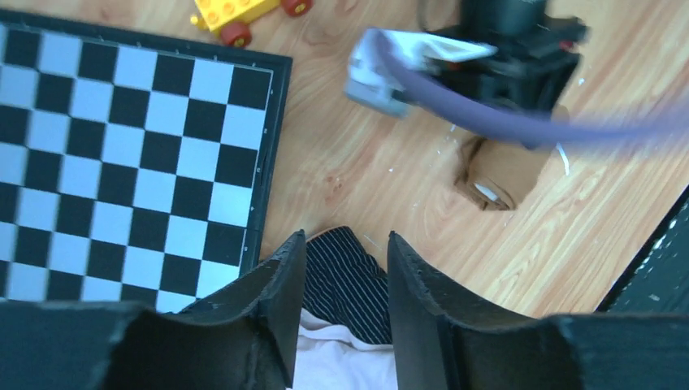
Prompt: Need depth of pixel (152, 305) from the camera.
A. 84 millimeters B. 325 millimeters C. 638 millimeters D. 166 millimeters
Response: B. 325 millimeters

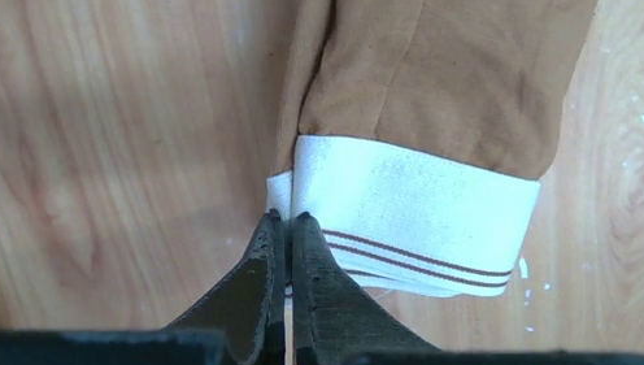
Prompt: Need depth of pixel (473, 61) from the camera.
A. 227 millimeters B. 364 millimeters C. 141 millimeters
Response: C. 141 millimeters

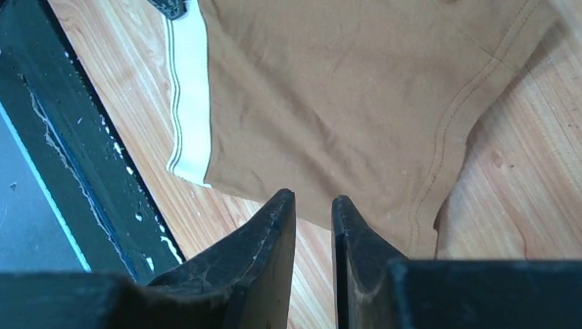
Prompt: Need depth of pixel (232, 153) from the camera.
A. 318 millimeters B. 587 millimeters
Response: A. 318 millimeters

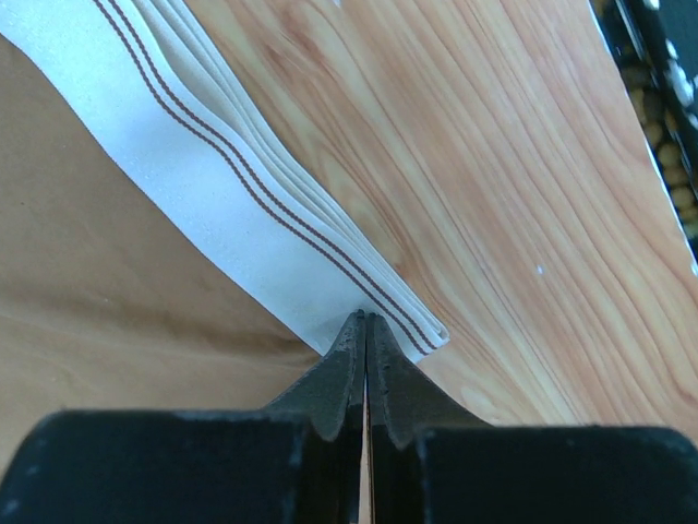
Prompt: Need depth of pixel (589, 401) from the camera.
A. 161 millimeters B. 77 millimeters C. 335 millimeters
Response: A. 161 millimeters

